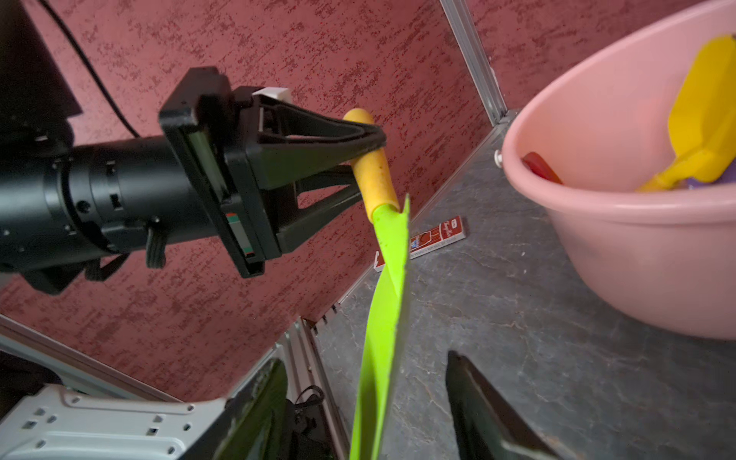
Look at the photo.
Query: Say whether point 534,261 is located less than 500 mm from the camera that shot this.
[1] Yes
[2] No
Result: [1] Yes
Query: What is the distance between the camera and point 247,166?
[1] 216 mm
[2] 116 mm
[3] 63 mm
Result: [2] 116 mm
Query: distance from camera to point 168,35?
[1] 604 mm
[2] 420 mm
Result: [2] 420 mm
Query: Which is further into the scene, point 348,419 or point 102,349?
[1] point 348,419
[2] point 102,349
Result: [2] point 102,349
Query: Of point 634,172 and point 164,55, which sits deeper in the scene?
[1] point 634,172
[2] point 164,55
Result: [2] point 164,55
